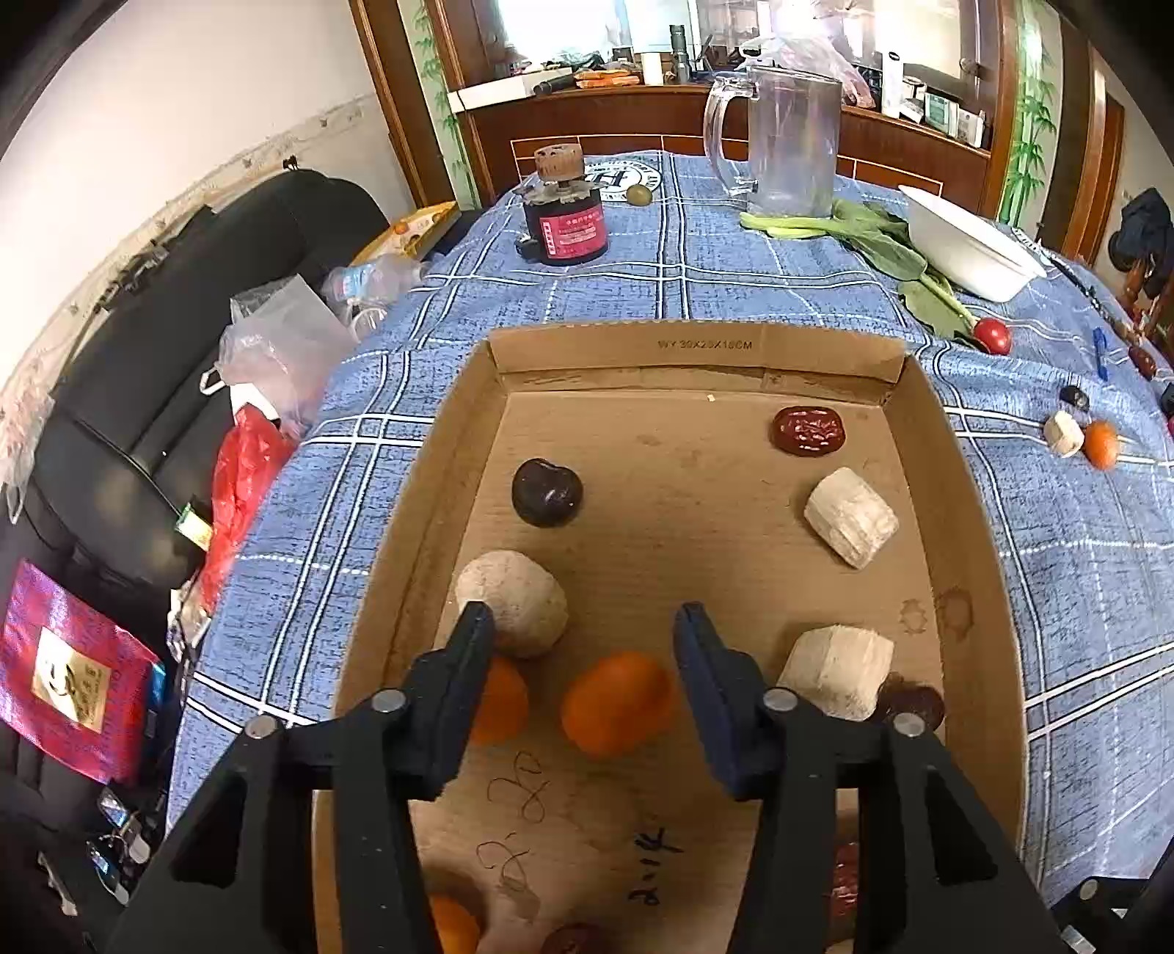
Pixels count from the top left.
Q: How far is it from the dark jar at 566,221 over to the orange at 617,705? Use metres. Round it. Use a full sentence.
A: The dark jar at 566,221 and the orange at 617,705 sit about 0.30 metres from each other.
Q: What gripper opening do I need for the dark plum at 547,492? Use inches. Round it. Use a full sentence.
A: The width across the dark plum at 547,492 works out to 1 inch.
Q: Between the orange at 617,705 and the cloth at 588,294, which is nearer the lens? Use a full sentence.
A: Of the cloth at 588,294 and the orange at 617,705, the lower depth value goes to the orange.
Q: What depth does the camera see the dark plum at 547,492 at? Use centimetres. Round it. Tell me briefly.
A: The depth of the dark plum at 547,492 is 16 centimetres.
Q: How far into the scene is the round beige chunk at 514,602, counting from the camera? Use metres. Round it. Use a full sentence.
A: The round beige chunk at 514,602 appears at a camera distance of 0.13 metres.
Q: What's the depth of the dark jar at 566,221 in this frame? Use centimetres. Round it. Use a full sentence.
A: The estimated depth of the dark jar at 566,221 from the camera is 27 centimetres.
